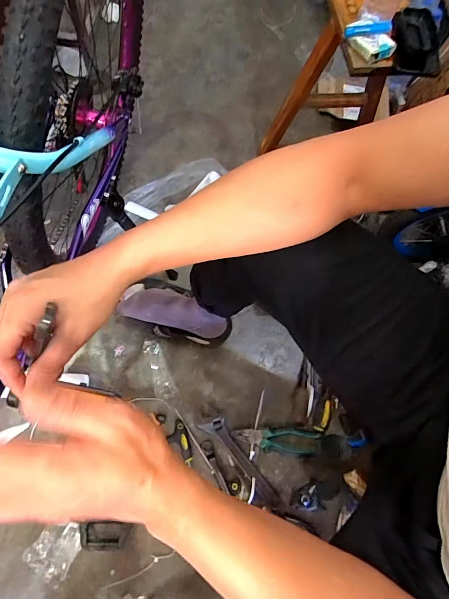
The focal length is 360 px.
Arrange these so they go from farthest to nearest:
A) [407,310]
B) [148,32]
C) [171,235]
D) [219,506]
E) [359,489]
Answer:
[148,32] > [359,489] > [407,310] > [171,235] > [219,506]

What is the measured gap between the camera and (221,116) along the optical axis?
3.593ft

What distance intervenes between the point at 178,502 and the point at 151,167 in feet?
3.211

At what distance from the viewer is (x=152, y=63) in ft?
3.921

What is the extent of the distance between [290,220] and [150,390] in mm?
604

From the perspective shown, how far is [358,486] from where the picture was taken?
55.9 cm

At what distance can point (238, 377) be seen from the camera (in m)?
0.851

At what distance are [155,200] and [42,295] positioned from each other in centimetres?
76.5

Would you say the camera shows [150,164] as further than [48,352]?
Yes

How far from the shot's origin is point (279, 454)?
0.803m

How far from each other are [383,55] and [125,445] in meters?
0.790

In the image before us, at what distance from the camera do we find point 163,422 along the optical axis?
0.800 meters

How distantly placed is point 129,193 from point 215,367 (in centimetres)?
51.7

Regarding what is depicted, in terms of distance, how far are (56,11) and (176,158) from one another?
0.737 meters

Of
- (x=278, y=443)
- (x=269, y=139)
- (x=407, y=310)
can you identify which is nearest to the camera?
(x=407, y=310)

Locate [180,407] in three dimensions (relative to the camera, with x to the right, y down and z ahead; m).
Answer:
(-0.102, 0.237, 0.817)

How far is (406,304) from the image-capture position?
415mm

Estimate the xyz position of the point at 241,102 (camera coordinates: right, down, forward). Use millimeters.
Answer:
(54, -675, 1215)

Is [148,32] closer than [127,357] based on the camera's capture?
No

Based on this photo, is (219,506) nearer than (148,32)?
Yes

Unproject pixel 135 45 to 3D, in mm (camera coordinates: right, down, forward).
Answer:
(-207, -590, 794)

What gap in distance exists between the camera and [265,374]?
2.871 ft

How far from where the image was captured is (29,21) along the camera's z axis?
1.108 feet
